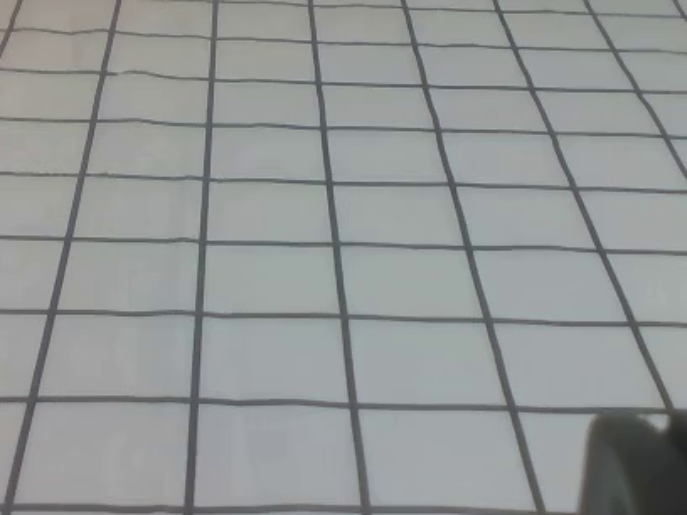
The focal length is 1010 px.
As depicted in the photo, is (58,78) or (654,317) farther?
(58,78)

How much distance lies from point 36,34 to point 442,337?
257 mm

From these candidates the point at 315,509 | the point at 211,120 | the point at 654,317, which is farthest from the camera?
the point at 211,120

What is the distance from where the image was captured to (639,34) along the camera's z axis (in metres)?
0.513

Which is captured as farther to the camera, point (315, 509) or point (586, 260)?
point (586, 260)

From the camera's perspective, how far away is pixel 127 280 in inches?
13.36

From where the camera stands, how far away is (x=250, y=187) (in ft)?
1.271

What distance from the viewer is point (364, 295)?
13.52 inches

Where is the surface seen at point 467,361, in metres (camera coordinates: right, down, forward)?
(0.039, 0.033, 0.323)

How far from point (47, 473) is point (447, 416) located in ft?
0.382

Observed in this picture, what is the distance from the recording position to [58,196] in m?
0.373

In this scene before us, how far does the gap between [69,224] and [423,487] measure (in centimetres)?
16.2

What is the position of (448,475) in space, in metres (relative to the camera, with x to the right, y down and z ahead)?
(0.029, 0.061, 0.286)

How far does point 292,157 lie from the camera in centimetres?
40.5

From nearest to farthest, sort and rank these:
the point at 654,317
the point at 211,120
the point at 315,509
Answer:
the point at 315,509, the point at 654,317, the point at 211,120

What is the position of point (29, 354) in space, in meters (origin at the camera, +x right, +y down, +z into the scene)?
(-0.097, 0.030, 0.308)

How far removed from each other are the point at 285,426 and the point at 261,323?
45mm

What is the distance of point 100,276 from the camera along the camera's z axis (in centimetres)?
34.0

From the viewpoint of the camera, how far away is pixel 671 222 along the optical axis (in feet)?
1.282

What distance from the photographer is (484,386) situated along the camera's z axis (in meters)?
0.315

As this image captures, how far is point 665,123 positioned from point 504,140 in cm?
7.4

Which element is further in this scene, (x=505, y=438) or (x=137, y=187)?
(x=137, y=187)

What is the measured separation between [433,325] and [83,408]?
4.54 inches
